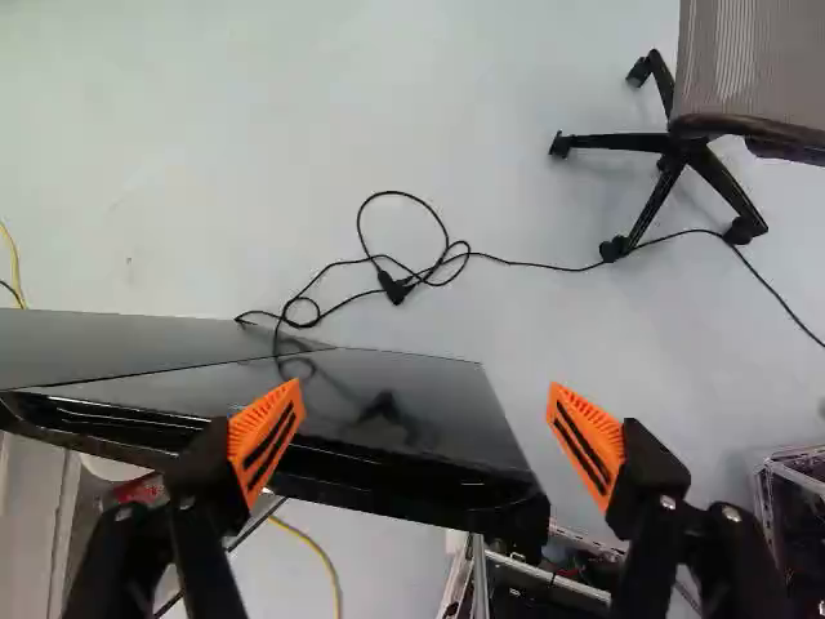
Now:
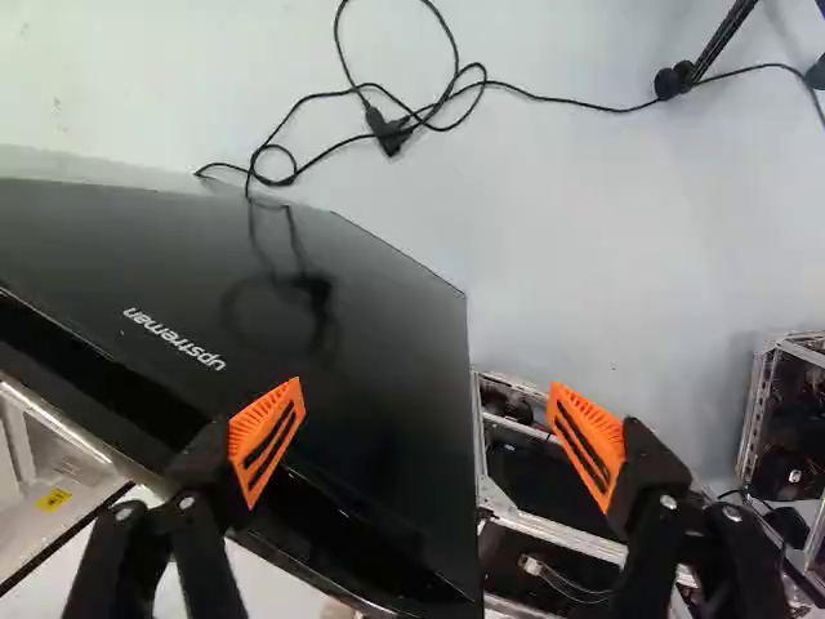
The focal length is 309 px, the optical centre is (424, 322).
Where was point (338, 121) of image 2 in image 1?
[356, 280]
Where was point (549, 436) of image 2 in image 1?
[555, 577]
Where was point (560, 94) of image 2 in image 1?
[527, 260]
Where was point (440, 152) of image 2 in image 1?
[437, 302]
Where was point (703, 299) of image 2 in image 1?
[685, 421]
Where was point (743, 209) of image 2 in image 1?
[698, 340]
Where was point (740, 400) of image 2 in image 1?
hidden
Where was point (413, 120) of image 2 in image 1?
[414, 279]
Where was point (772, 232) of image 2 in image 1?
[731, 358]
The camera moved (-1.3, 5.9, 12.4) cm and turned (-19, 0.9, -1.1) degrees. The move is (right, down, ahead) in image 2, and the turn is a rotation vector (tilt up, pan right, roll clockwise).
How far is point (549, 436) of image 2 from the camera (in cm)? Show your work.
In image 1: (555, 577)
Lens distortion: small
Without the rotation = (555, 577) rotated by (19, -0.9, 1.1) degrees = (524, 439)
Shift in x = 524 - 549 = -25 px
Pixels from centre = 524 - 424 = 100 px
Depth = (focal length * move right - pixels from centre * move ahead) / shift = (309 * (-1.3) - 100 * 12.4) / (-25) = (-401.7 - 1240) / (-25) = -1641.7 / (-25) = 65.7 cm
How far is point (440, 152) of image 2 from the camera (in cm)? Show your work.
In image 1: (437, 302)
Lens distortion: small
Without the rotation = (437, 302) rotated by (19, -0.9, 1.1) degrees = (434, 193)
Shift in y = 193 - 152 = 41 px
Pixels from centre = 193 - 322 = -129 px
Depth = (focal length * move down - pixels from centre * move ahead) / shift = (309 * 5.9 - (-129) * 12.4) / 41 = (1823.1 - (-1599.6)) / 41 = 3422.7 / 41 = 83.5 cm
